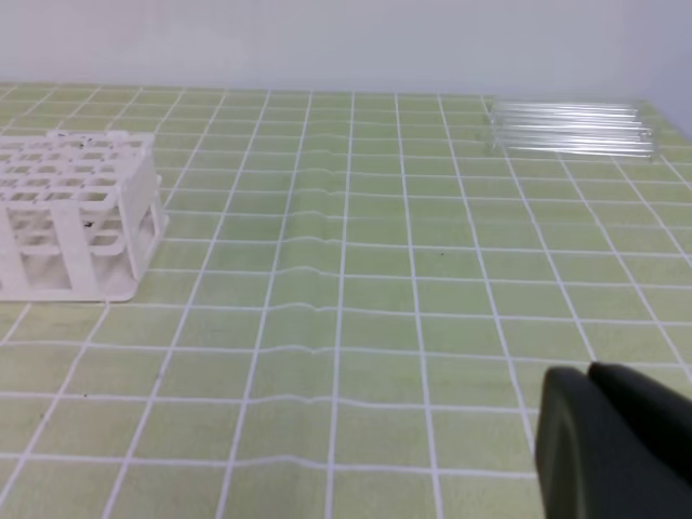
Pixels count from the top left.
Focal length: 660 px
Query: How much distance separates the camera from point (367, 362) in millimetres?
Result: 350 mm
Query: What's the camera's distance to point (77, 438) in millimetres?
Result: 306 mm
Query: Find the depth of point (245, 108). (Unit: millimetres)
Result: 668 mm
Query: Distance from point (356, 320) to point (285, 41) in millimetres?
Result: 436 mm
Query: If you measured from the camera, how much farther would point (657, 329) be than point (181, 425) in millimetres?
Result: 65 mm
Query: Out of point (285, 41) and point (356, 320), which is closer in?
Result: point (356, 320)
Query: What is the distance between point (181, 425) and point (245, 108), measured point to point in millimetres?
Result: 430 mm
